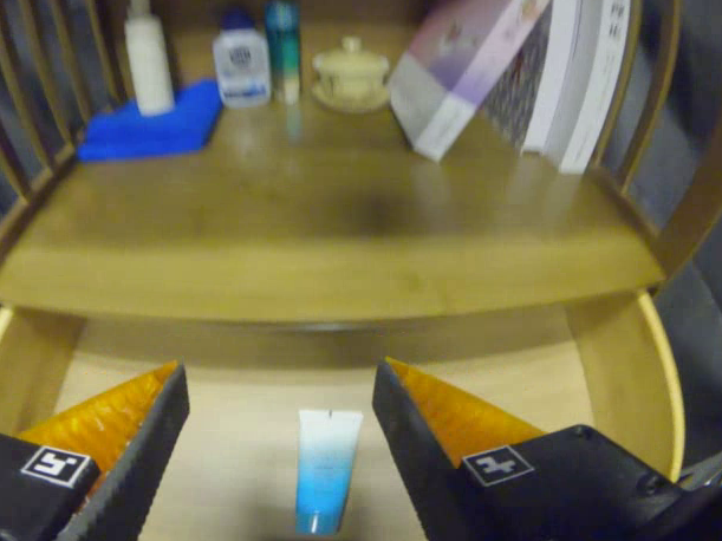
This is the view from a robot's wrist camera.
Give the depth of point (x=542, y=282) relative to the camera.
Approximately 23.5 centimetres.

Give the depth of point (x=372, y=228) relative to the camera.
Approximately 26.0 centimetres.

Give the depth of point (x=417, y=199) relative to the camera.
Approximately 28.6 centimetres.

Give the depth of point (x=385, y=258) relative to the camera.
Approximately 24.2 centimetres.

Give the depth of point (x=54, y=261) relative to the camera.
Approximately 20.8 centimetres.

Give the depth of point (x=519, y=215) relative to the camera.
Approximately 27.8 centimetres.

